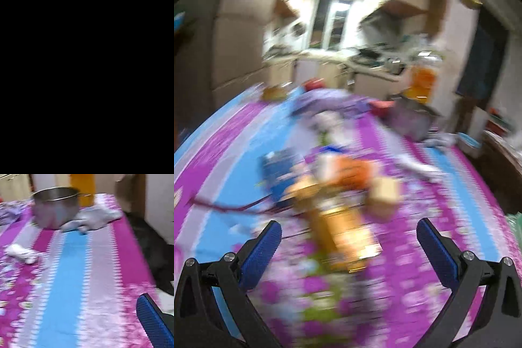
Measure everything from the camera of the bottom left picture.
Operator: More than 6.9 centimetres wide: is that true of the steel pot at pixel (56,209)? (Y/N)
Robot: Y
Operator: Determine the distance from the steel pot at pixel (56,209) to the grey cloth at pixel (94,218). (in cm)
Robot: They're about 10.0 centimetres apart.
